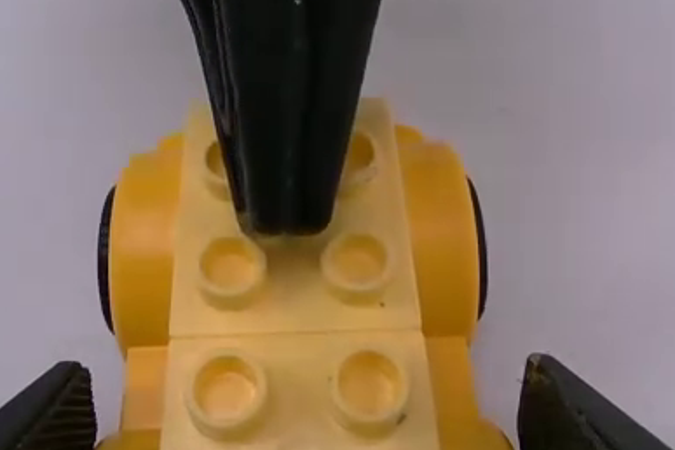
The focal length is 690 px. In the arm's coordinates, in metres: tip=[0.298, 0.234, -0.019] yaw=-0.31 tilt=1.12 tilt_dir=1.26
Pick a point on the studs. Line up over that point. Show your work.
Studs: at (229, 267)
Where the gripper would land: (303, 398)
Offset right in the picture ≈ -0.010 m
Offset up in the picture ≈ 0.011 m
Picture right, in the arm's axes = (cos(yaw), sin(yaw)) = (cos(-0.31), sin(-0.31)) = (0.952, -0.305)
Picture up, in the arm's axes = (-sin(yaw), cos(yaw)) = (0.305, 0.952)
Move = offset right × picture right + offset up × picture up = -0.010 × (0.952, -0.305) + 0.011 × (0.305, 0.952) = (-0.006, 0.014) m
Target = tip + move = (0.298, 0.234) + (-0.006, 0.014) = (0.292, 0.248) m
Length of the move = √((-0.006)² + 0.014²) = 0.015 m
Already lined up (within 0.02 m)? 0.015 < 0.02, so yes
